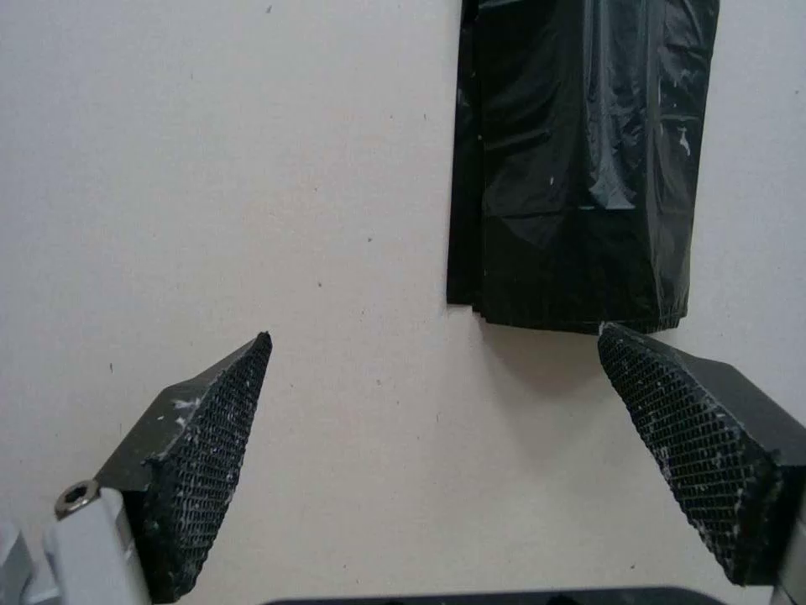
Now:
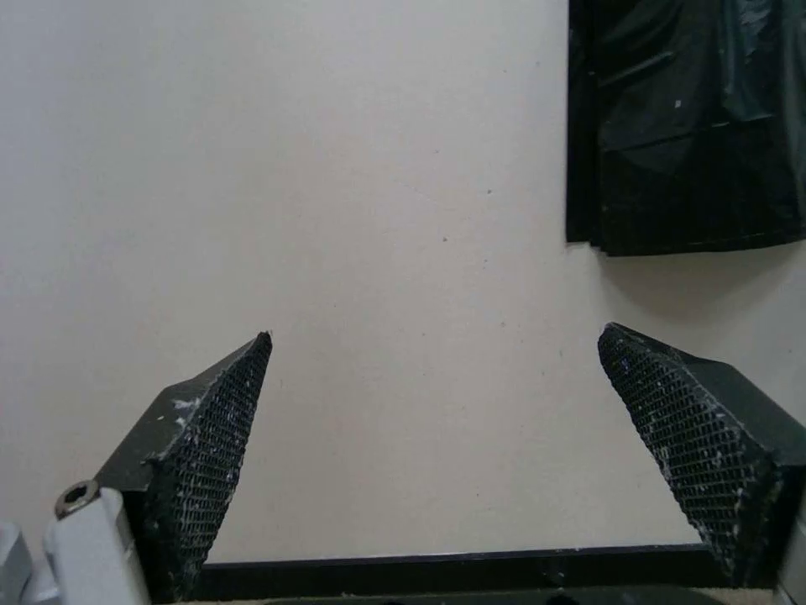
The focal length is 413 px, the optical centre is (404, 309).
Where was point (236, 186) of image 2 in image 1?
[77, 189]
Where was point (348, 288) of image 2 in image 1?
[208, 324]
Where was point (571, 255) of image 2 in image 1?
[451, 317]
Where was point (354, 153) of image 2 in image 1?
[224, 175]
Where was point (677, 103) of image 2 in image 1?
[551, 180]
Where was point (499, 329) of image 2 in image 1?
[376, 388]
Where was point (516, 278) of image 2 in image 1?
[395, 335]
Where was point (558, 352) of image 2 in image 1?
[436, 417]
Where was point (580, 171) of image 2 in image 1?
[463, 233]
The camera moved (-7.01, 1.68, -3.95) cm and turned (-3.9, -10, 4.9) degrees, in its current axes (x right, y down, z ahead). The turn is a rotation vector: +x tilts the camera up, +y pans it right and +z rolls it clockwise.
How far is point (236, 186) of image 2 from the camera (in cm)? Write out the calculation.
Same point in image 1: (77, 189)
Lens distortion: small, but non-square pixels can throw off triangulation
Estimated depth ≈ 56.5 cm
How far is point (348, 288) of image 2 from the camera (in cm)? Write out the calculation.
Same point in image 1: (208, 324)
Lens distortion: small
Without the rotation = (208, 324) rotated by (3.9, 10, -4.9) degrees = (291, 308)
Disparity in x = 291 - 348 = -57 px
Pixels from centre = 291 - 404 = -113 px
Depth = (focal length × move right - pixels from centre × move ahead) / disparity = (413 × (-7.01) - (-113) × (-3.95)) / (-57) = (-2895.13 - 446.35) / (-57) = -3341.48 / (-57) = 58.6 cm
